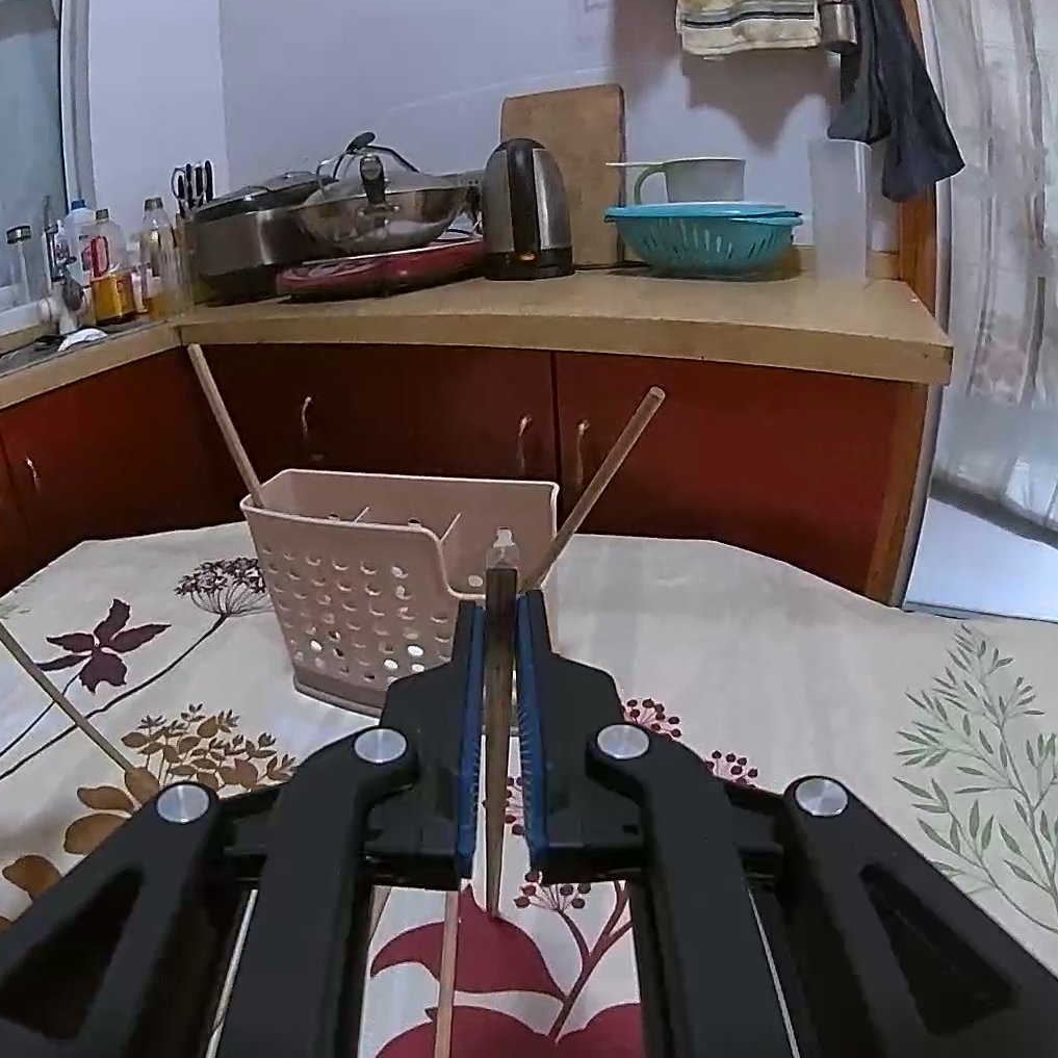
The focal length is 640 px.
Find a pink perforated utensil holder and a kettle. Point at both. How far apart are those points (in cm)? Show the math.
Pink perforated utensil holder: pixel (366, 560), depth ~ 33.8 cm
Kettle: pixel (522, 194), depth ~ 91.0 cm
Offset across the image ~ 47.1 cm
Depth offset = 91.0 - 33.8 = 57.2 cm
Distance = sqrt(offset across the image**2 + depth offset**2) = sqrt(47.1**2 + 57.2**2) = 74.1 cm
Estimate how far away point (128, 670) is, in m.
0.429
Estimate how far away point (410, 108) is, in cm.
125.2
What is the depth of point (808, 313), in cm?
58.6
